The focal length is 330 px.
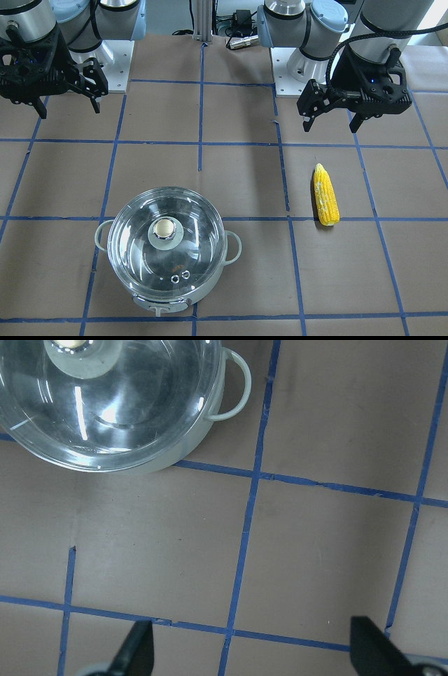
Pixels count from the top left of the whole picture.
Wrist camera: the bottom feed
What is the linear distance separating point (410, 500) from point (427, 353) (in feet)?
0.66

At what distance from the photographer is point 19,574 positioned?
482mm

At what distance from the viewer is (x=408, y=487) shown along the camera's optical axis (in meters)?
0.46

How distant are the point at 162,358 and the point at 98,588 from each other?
1.098 feet

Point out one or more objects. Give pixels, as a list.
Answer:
- lid (106, 403)

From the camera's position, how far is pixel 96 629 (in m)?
0.49

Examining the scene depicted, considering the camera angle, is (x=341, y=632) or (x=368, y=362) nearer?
(x=368, y=362)

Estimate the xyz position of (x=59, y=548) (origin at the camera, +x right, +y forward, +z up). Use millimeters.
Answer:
(-243, 477, -59)

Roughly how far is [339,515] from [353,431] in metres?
0.12

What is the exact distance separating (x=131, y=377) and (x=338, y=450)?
0.29 metres

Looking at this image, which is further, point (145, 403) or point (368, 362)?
point (368, 362)

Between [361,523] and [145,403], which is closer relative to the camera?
[145,403]

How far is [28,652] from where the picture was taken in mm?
497

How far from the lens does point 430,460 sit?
0.46 m

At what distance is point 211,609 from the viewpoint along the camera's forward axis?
1.598 feet

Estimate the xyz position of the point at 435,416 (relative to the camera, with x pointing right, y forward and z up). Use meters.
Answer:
(0.293, 0.451, 0.127)

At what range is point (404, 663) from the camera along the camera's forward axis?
0.363 ft

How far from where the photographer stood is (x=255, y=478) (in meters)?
0.46
